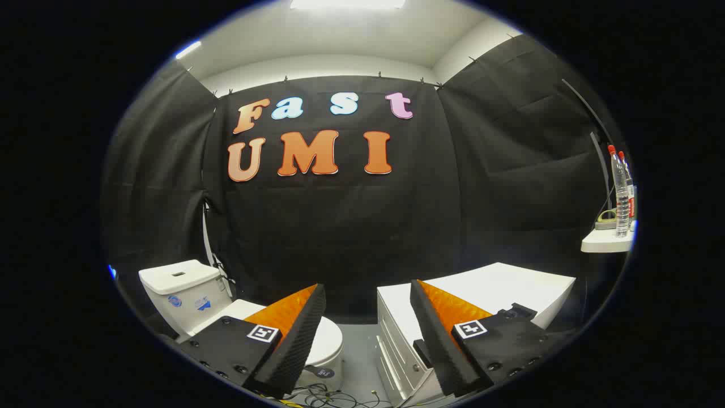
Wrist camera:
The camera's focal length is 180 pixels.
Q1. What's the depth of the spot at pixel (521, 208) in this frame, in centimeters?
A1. 68.2 cm

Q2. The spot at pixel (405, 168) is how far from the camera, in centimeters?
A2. 111.1 cm

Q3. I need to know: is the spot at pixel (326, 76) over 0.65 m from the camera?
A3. yes

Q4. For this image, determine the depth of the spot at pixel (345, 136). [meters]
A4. 1.086 m

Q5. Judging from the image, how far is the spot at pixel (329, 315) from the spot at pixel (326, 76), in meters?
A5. 2.132 m

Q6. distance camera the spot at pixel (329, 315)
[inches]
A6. 42.6 in

